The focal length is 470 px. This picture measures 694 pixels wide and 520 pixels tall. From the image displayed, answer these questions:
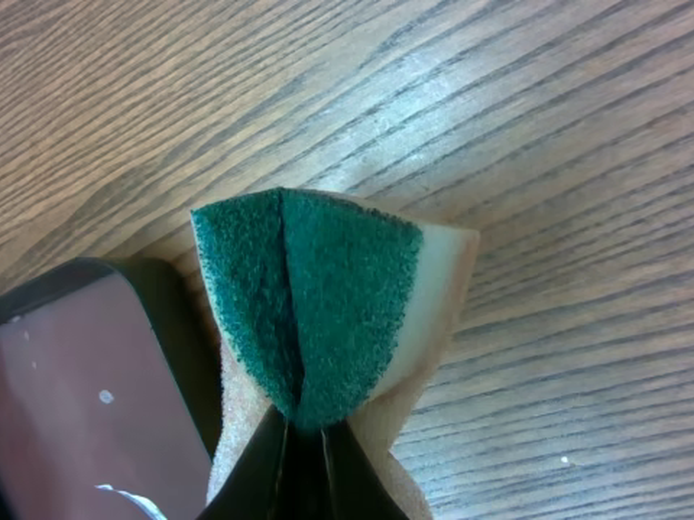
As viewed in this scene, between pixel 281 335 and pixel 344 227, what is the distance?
0.024m

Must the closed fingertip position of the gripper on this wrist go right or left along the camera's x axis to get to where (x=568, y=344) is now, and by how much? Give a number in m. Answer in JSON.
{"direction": "right", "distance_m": 0.094}

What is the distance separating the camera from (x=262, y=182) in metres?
0.201

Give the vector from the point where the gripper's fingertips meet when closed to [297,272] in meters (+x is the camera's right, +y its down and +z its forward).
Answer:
(0.000, -0.032, -0.010)

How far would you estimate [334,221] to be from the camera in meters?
0.089

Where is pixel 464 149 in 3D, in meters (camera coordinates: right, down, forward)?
(0.044, -0.042, 0.184)

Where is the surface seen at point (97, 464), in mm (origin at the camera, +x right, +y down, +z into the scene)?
(-136, 111, 242)

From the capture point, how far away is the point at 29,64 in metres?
0.214

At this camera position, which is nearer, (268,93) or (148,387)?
(268,93)

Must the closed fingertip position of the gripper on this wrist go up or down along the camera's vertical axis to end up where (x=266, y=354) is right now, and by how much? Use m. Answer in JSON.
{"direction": "up", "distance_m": 0.018}

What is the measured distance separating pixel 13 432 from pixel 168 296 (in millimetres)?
149

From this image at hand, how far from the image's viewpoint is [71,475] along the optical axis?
0.247 metres

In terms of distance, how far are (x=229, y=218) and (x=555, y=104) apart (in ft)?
0.463

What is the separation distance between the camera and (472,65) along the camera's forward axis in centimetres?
17.8

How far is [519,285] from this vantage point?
0.188m

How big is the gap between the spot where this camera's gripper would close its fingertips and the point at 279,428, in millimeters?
15

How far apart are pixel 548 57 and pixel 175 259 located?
0.571 feet

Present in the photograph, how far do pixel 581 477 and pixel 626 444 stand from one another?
0.072ft

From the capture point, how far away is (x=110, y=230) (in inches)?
8.67

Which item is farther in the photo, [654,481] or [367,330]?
[654,481]

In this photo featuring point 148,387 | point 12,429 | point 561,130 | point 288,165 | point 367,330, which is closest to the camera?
point 367,330

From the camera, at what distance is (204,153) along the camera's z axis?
204mm

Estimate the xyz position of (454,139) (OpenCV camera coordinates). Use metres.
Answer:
(0.041, -0.046, 0.184)

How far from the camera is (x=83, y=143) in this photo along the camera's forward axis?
21.5 cm

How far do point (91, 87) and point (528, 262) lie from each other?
0.208 m

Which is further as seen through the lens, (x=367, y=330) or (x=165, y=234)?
(x=165, y=234)

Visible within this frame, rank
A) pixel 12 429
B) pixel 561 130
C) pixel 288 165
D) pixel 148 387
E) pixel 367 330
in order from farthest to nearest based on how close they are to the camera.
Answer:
1. pixel 12 429
2. pixel 148 387
3. pixel 288 165
4. pixel 561 130
5. pixel 367 330
